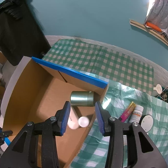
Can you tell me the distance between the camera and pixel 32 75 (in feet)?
0.719

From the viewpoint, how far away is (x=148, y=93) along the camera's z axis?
0.518 metres

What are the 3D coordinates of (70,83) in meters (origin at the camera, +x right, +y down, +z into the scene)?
(-0.041, -0.002, 0.251)

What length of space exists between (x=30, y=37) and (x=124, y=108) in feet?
3.669

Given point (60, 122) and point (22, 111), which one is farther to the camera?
point (22, 111)

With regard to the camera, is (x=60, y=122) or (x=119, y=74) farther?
(x=119, y=74)

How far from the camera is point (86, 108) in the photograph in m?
0.231

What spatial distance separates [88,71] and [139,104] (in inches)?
18.94

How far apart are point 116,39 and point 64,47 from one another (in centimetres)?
54.1

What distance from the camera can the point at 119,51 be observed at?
0.663 meters

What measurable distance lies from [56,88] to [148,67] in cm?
82.1

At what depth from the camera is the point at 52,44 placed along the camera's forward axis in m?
1.013

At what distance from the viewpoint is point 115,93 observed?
0.237 metres

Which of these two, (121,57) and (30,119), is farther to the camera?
(121,57)

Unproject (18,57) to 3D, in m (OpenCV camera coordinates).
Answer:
(-0.805, -0.324, 0.699)

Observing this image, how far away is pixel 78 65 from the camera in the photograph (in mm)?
691

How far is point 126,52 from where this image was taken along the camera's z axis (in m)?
0.641
